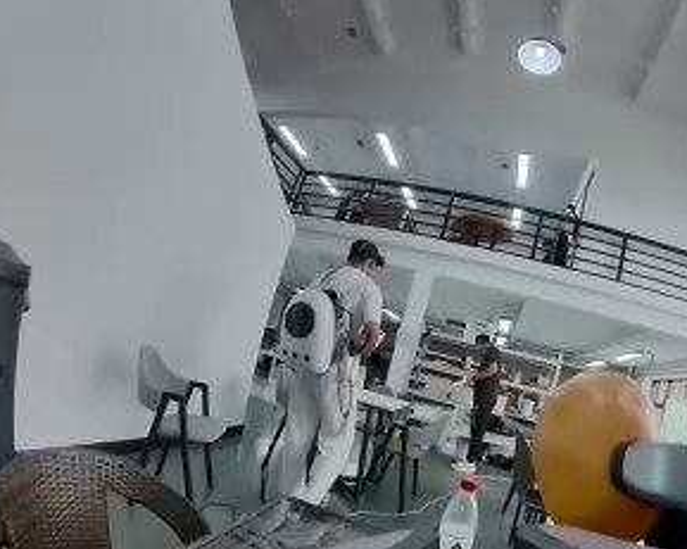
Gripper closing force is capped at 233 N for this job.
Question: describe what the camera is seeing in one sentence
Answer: A tilted view of a high-ceilinged indoor workspace with chairs and tables, two people standing, a railed upper level, and a large rounded orange object at the right.

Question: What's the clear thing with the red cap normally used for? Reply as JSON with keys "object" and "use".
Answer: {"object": "plastic bottle", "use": "holding drinks such as water"}

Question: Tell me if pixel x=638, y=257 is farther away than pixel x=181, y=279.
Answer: Yes

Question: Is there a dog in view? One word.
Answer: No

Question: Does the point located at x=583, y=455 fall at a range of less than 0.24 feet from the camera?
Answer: No

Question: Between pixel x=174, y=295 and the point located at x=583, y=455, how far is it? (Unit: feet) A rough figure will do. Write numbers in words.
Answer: Nine feet

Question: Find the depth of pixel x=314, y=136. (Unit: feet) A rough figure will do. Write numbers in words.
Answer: Twenty-six feet

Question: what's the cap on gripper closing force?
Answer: The gripper closing force is capped at 233 N.

